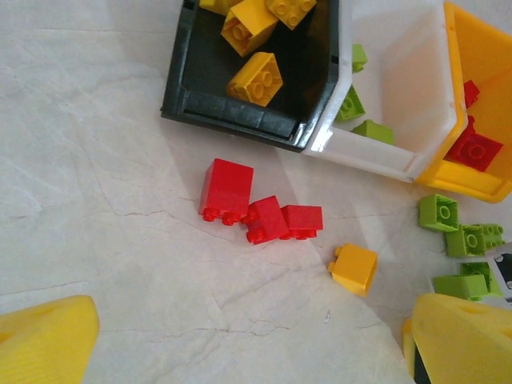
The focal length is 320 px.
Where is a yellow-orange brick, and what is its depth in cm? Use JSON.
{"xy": [354, 268], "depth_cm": 26.3}
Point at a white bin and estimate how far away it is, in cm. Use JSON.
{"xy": [400, 89], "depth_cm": 33.4}
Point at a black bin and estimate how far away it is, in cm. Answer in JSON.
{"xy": [233, 112], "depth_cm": 24.3}
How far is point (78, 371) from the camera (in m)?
0.084
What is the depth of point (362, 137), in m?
0.273
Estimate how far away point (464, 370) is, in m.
0.072
